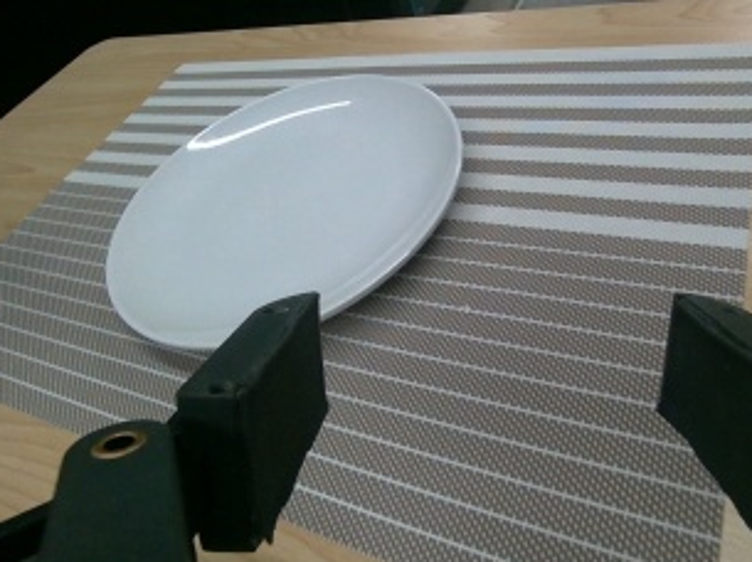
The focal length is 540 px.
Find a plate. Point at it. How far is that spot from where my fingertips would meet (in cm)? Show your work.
Where the fingertips would meet: at (492, 336), depth ≈ 11.2 cm
Plate: at (287, 205), depth ≈ 29.6 cm
Forward = object depth - fingertip depth = 29.6 - 11.2 = 18.4 cm
Right of the fingertips ≈ -9.9 cm
Down from the fingertips ≈ -5.9 cm
Distance = √(forward² + right² + down²) = √(18.4² + (-9.9)² + (-5.9)²) = 21.7 cm
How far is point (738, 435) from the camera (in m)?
0.081
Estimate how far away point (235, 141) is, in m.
0.339
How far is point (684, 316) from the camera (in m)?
0.094
